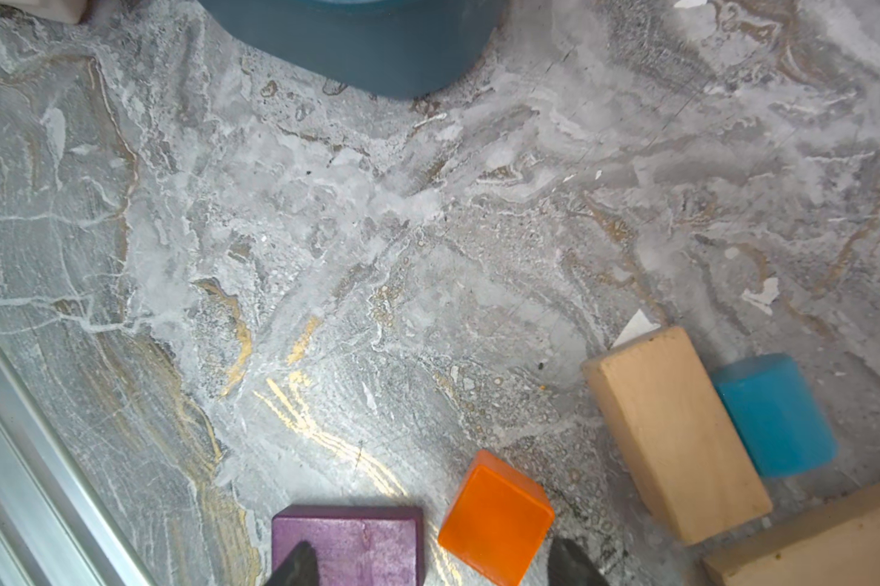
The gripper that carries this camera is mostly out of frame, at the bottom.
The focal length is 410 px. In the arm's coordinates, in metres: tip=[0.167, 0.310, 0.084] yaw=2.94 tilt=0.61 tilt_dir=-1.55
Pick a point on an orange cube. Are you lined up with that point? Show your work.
Orange cube: at (493, 518)
Where the gripper would land, going straight down: (459, 511)
Error right in the picture ≈ 0.012 m
Error up in the picture ≈ -0.002 m
Picture right, in the arm's axes = (cos(yaw), sin(yaw)) = (cos(2.94), sin(2.94)) = (-0.980, 0.200)
Picture up, in the arm's axes = (-sin(yaw), cos(yaw)) = (-0.200, -0.980)
Move = error right × picture right + error up × picture up = 0.012 × (-0.980, 0.200) + (-0.002) × (-0.200, -0.980) = (-0.011, 0.004) m
New position = tip + move = (0.167, 0.310) + (-0.011, 0.004) = (0.156, 0.314) m
Distance to move = √((-0.011)² + 0.004²) = 0.012 m
Lined up (within 0.02 m)? 0.012 < 0.02, so yes
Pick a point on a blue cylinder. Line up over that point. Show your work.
Blue cylinder: at (775, 415)
Where the gripper would land, going straight down: (459, 511)
Error right in the picture ≈ 0.100 m
Error up in the picture ≈ 0.032 m
Picture right, in the arm's axes = (cos(yaw), sin(yaw)) = (cos(2.94), sin(2.94)) = (-0.980, 0.200)
Picture up, in the arm's axes = (-sin(yaw), cos(yaw)) = (-0.200, -0.980)
Move = error right × picture right + error up × picture up = 0.100 × (-0.980, 0.200) + 0.032 × (-0.200, -0.980) = (-0.104, -0.011) m
New position = tip + move = (0.167, 0.310) + (-0.104, -0.011) = (0.063, 0.299) m
Distance to move = √((-0.104)² + (-0.011)²) = 0.105 m
Lined up already (within 0.02 m)? 0.105 ≥ 0.02, so no
